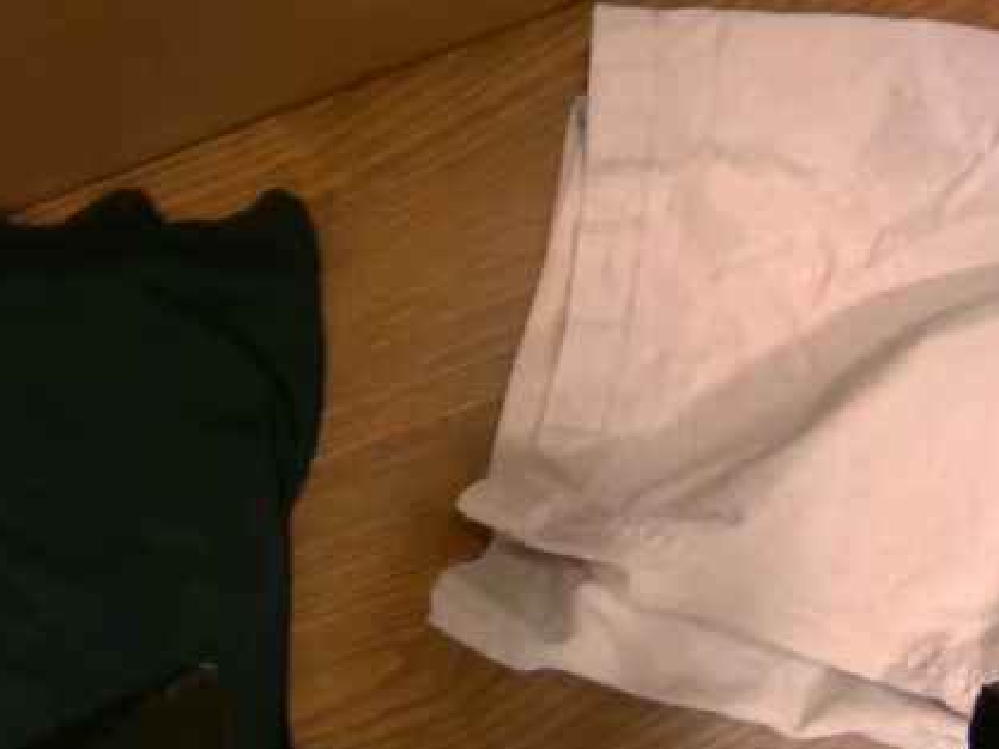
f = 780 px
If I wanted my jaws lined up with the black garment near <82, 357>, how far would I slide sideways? About 234 mm left, I think.
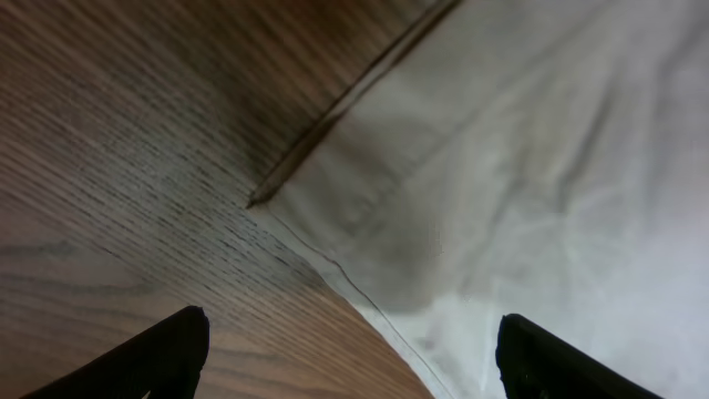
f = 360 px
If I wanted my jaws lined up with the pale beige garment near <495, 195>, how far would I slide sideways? About 52 mm right, I think.
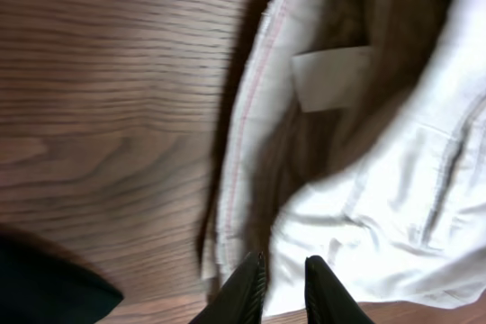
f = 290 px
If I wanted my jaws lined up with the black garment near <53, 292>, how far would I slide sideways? About 140 mm left, I think.
